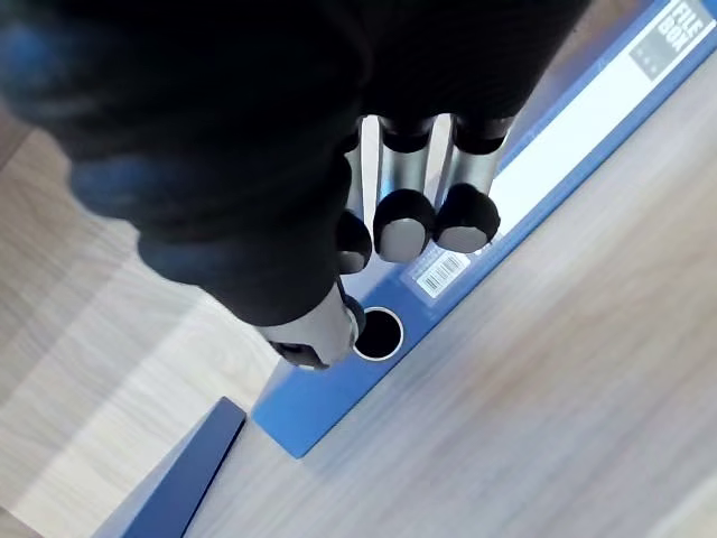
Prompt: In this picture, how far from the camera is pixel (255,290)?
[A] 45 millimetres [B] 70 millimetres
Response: B

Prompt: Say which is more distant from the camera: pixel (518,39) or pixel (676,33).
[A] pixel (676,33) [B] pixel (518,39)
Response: A

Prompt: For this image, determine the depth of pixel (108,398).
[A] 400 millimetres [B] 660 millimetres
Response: A

